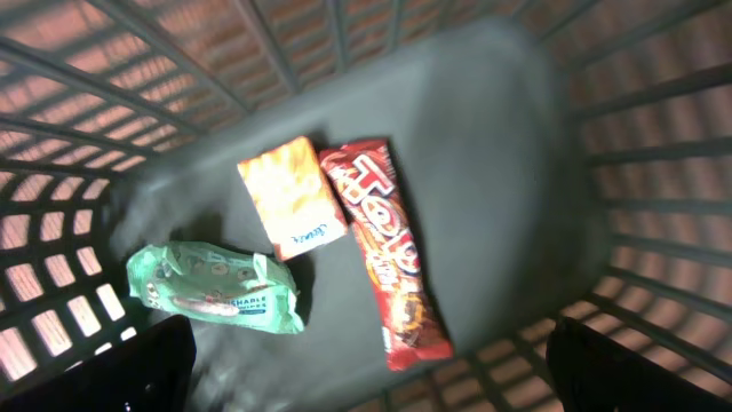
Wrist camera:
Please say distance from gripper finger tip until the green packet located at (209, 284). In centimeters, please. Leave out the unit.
19.5
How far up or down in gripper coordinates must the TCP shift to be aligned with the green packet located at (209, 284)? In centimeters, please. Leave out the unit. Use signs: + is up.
-8.9
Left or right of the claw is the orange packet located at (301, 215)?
left
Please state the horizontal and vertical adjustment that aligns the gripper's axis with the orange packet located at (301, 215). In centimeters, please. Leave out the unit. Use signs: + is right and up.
(-4.6, -4.6)
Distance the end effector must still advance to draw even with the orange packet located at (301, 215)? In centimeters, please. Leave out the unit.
15.6
